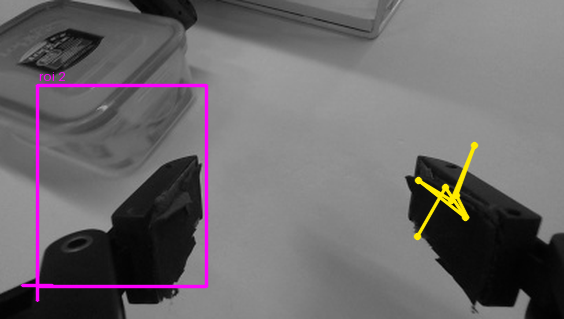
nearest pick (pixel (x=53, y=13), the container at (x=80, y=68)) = The container at (x=80, y=68).
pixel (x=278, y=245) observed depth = 15 centimeters.
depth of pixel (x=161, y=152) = 18 centimeters.
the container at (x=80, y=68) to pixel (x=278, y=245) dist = 14 centimeters.
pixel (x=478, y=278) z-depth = 7 centimeters.
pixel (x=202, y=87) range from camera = 22 centimeters.
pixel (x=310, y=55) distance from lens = 23 centimeters.
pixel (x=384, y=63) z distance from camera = 22 centimeters.
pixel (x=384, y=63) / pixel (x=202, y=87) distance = 13 centimeters.
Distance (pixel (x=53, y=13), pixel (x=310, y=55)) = 17 centimeters.
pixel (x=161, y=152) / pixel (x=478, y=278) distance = 17 centimeters.
